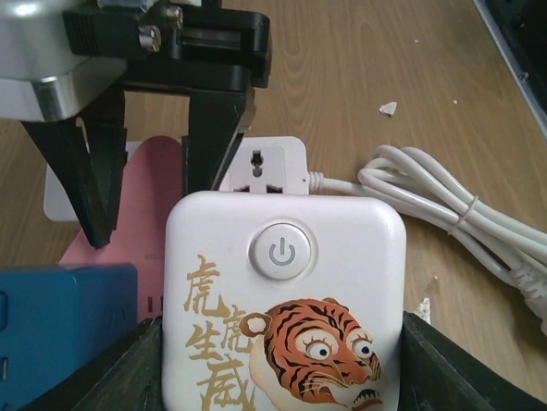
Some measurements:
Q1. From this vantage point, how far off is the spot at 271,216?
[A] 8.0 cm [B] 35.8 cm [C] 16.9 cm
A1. [A] 8.0 cm

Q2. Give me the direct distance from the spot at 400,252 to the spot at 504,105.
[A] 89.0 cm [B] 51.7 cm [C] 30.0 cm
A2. [C] 30.0 cm

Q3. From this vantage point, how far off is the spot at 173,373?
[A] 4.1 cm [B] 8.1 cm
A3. [B] 8.1 cm

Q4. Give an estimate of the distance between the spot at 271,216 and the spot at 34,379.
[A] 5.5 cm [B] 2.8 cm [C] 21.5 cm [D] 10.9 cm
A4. [D] 10.9 cm

